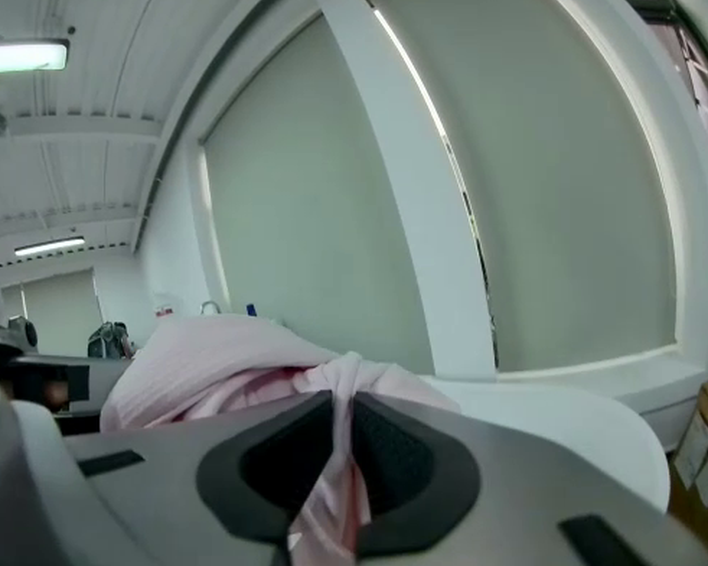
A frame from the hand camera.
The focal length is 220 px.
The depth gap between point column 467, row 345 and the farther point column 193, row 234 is 865 mm.
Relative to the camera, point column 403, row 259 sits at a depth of 876 mm.
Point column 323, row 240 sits 1064 mm from the camera.
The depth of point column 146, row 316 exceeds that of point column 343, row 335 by 2375 mm.
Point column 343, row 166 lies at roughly 936 mm from the camera.
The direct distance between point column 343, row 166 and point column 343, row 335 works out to 820 mm.
